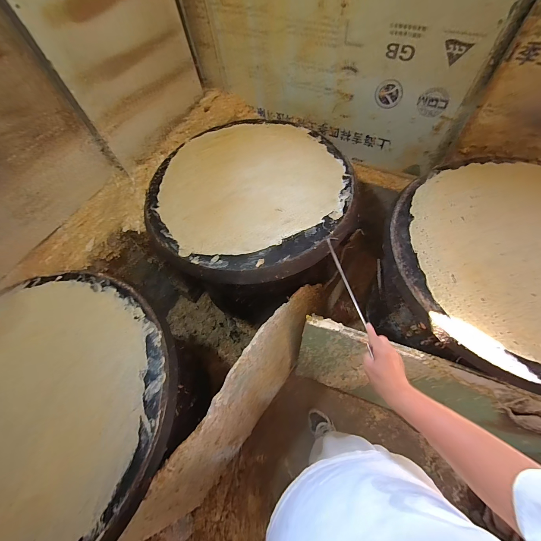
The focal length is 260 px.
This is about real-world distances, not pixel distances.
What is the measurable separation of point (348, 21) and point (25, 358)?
1141 millimetres

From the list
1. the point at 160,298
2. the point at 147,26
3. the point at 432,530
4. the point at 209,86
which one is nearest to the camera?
the point at 432,530

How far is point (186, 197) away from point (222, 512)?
1.059 metres

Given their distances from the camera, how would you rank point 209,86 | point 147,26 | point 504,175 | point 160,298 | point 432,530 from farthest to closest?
point 160,298 > point 209,86 > point 147,26 > point 504,175 > point 432,530

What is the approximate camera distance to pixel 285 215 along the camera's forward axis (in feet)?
2.261

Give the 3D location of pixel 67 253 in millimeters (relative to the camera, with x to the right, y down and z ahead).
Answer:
(-627, -53, 806)

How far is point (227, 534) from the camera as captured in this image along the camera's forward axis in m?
0.876

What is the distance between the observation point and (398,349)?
61.2cm

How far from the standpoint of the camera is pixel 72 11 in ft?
2.051

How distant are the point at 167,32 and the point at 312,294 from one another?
961 millimetres

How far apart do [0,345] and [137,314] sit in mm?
266

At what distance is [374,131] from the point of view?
94.6 cm

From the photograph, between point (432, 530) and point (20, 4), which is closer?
point (432, 530)

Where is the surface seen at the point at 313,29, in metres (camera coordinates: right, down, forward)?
(0.126, -0.707, 0.766)

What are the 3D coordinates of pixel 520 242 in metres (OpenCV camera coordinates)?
(0.571, -0.065, 0.597)

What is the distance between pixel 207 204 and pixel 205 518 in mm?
1037

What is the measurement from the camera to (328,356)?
80.5 cm

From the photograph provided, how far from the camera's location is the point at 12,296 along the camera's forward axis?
1.971 feet

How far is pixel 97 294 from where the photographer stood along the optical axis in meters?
0.631

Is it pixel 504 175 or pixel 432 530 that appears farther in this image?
pixel 504 175

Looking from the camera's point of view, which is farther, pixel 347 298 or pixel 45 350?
pixel 347 298

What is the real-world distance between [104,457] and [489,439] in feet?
1.954

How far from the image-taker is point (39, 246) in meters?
0.788
